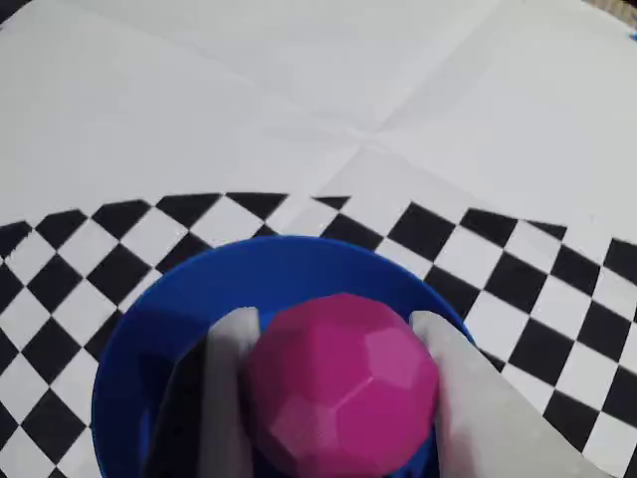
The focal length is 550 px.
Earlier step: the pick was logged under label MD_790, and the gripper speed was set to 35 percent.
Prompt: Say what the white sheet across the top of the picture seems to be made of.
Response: It seems to be made of paper or a similar thin, creased material.

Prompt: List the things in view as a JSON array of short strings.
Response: ["faceted pink ball", "blue round plate or bowl", "black-and-white checkered surface", "white sheet", "gripper fingers"]

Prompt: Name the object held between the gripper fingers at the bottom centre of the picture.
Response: A faceted magenta-pink ball

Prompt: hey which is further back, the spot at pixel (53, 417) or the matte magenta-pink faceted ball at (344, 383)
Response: spot at pixel (53, 417)

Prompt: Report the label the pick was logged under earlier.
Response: The pick was logged under the label MD_790.

